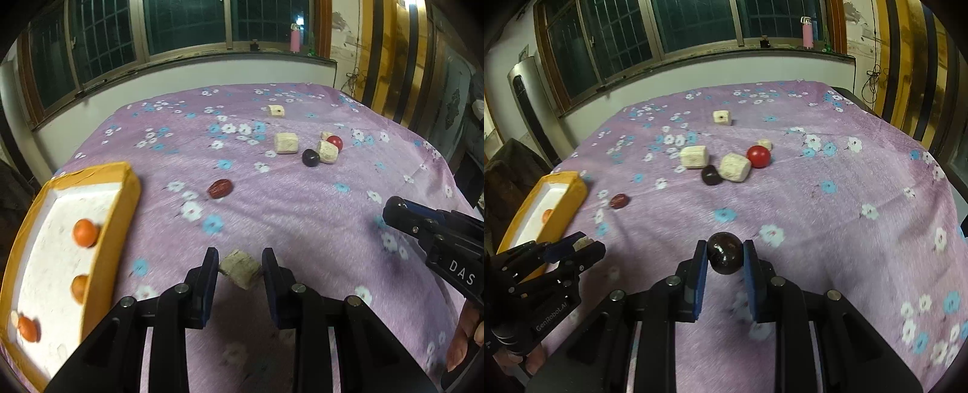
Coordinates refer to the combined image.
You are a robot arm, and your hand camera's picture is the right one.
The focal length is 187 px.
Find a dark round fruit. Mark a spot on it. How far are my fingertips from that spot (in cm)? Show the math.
Where the fingertips would meet: at (725, 250), depth ~ 12.9 cm
Dark round fruit: at (725, 253), depth ~ 10.7 cm
Ahead = object depth - fingertip depth = 10.7 - 12.9 = -2.2 cm
Right of the fingertips ~ 0.0 cm
Down from the fingertips ~ -0.5 cm
Straight-line distance = sqrt(ahead**2 + right**2 + down**2) = sqrt((-2.2)**2 + 0.0**2 + (-0.5)**2) = 2.3 cm
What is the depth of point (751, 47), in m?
0.851
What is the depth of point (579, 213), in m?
0.235
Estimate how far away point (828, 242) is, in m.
0.146
